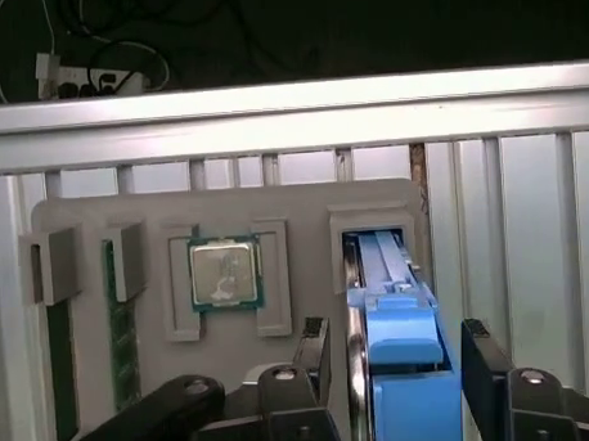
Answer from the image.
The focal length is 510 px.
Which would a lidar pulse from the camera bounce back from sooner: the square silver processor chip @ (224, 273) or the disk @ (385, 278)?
the disk

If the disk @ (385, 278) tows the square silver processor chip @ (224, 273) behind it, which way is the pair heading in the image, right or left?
right

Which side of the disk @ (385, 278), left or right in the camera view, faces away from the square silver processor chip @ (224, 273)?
right

